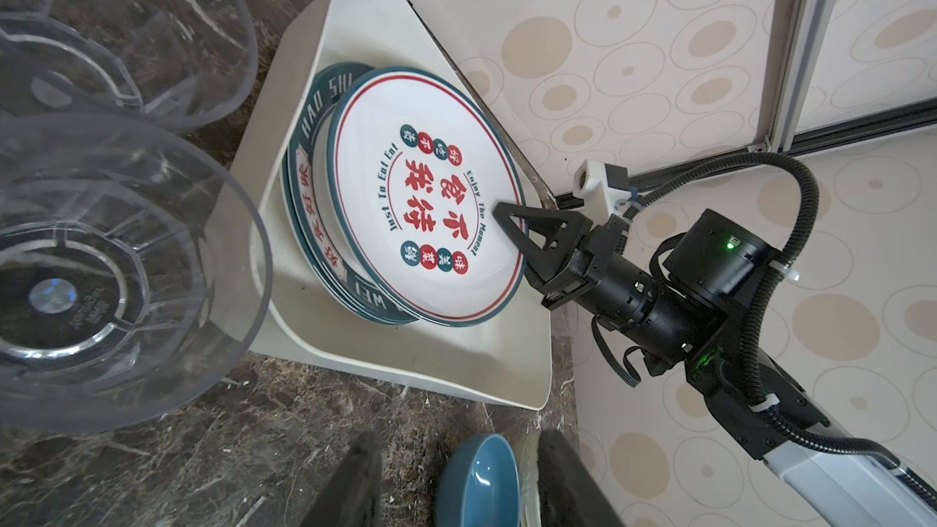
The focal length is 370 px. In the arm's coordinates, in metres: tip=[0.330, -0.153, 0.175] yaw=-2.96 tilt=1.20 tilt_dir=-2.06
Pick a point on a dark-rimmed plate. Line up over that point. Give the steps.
Dark-rimmed plate: pixel (302, 182)
Where the gripper would land: (158, 426)
Offset right in the picture ≈ 0.033 m
Offset up in the picture ≈ 0.129 m
Picture right, in the arm's axes = (cos(yaw), sin(yaw)) = (cos(-2.96), sin(-2.96)) = (-0.984, -0.181)
Picture up, in the arm's axes = (-sin(yaw), cos(yaw)) = (0.181, -0.984)
Move = offset right × picture right + offset up × picture up = 0.033 × (-0.984, -0.181) + 0.129 × (0.181, -0.984) = (-0.009, -0.133) m
New position = tip + move = (0.330, -0.153) + (-0.009, -0.133) = (0.321, -0.286) m
Length of the move = √((-0.009)² + (-0.133)²) = 0.133 m
Lined up to begin with (within 0.02 m)? 0.133 ≥ 0.02, so no
